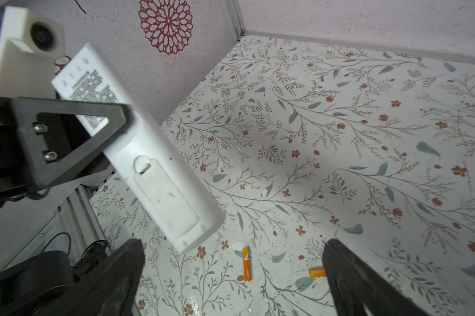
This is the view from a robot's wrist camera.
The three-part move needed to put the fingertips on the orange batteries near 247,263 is 2.3 centimetres right, 21.4 centimetres down and 12.9 centimetres forward.
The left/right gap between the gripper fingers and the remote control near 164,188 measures 5.3 centimetres left.
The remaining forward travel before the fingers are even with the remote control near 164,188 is 5.8 centimetres.
